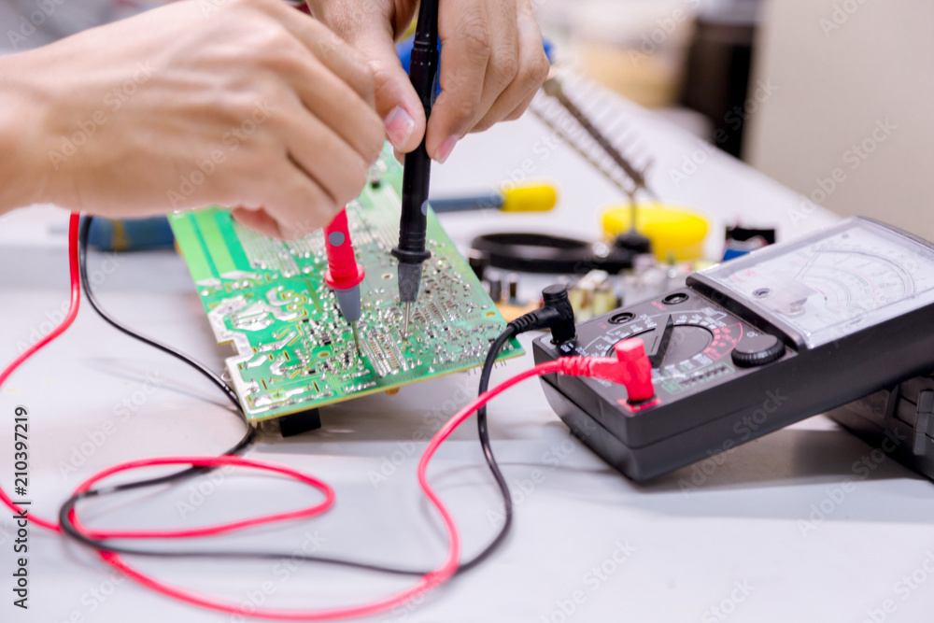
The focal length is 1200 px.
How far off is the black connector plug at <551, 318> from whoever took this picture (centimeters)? 63.0 cm
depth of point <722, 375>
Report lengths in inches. 23.1 in
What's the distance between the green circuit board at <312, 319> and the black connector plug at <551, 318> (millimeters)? 141 mm
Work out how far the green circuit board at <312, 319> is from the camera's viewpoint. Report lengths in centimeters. 68.1 cm
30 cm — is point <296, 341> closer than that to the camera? nope
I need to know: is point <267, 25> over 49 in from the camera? nope
